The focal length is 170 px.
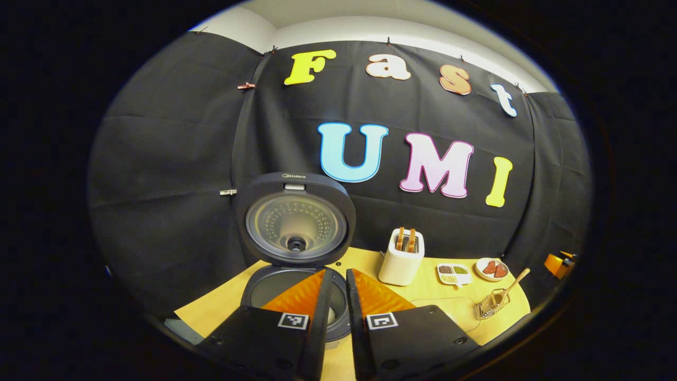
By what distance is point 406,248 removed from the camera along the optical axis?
0.522 meters

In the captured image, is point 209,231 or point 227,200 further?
point 227,200

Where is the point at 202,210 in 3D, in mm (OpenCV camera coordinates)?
(-715, 90, 659)

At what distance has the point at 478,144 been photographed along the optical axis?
1.865 ft

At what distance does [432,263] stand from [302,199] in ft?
2.240

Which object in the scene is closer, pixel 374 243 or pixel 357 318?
pixel 357 318

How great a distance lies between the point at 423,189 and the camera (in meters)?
0.713

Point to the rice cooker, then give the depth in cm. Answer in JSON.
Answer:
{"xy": [296, 275], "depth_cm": 35.9}

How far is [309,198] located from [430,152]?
651mm

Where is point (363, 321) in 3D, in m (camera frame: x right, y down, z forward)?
(0.012, 0.076, 0.065)

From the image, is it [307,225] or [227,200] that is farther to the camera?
[227,200]

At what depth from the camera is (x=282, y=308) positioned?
0.259ft

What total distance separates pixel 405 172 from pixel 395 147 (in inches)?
5.33

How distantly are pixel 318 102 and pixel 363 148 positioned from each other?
37.4cm

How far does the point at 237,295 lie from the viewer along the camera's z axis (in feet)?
1.189

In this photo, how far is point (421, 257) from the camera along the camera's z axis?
0.450m

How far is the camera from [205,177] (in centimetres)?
66.1

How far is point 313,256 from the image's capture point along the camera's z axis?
37.2 centimetres
